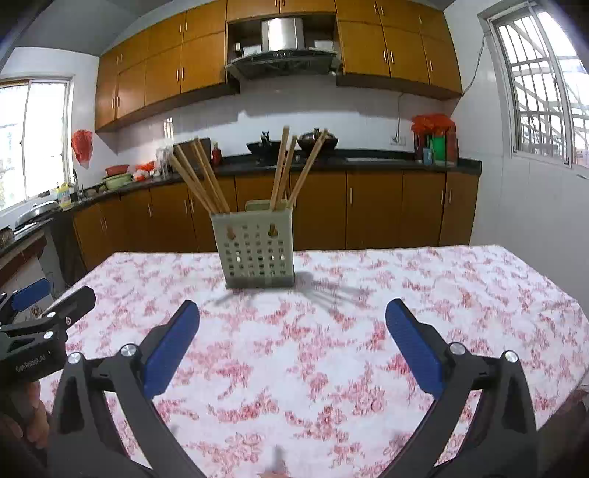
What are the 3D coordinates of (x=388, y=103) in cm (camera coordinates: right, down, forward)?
(88.1, -125.4, 166.6)

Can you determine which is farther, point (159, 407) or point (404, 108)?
point (404, 108)

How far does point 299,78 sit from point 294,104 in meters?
0.272

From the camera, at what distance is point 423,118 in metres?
1.587

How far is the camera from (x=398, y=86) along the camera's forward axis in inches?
57.89

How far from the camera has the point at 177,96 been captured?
1.424 m

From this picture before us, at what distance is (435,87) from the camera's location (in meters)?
1.287

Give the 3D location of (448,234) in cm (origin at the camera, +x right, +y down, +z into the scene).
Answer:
(125.5, -4.8, 150.9)

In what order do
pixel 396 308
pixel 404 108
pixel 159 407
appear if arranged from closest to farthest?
pixel 396 308
pixel 159 407
pixel 404 108

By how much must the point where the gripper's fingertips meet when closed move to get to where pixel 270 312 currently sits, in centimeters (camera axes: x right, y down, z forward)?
(-3.5, 7.4, 20.2)

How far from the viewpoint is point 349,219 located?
1.528 metres

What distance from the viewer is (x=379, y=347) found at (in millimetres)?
249

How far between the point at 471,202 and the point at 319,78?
5.507 ft

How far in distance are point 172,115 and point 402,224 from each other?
2336 mm

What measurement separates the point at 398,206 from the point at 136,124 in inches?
106.84

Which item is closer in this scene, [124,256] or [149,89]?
[124,256]

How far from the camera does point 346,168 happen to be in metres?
1.402

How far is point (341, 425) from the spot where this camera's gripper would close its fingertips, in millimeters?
151

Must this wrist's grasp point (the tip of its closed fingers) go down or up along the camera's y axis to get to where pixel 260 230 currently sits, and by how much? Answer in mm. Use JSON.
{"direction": "up", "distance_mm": 51}

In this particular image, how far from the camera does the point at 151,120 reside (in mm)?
1814

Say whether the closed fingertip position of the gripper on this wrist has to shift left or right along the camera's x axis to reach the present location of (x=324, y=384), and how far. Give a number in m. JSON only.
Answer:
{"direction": "right", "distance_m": 0.033}

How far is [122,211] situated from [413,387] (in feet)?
7.205

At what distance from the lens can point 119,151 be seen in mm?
1933

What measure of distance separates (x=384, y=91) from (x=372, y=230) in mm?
1326

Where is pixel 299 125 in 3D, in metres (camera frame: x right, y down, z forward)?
(0.061, -1.007, 1.805)

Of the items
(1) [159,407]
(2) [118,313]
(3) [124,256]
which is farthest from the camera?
(3) [124,256]

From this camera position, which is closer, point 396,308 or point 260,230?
point 396,308
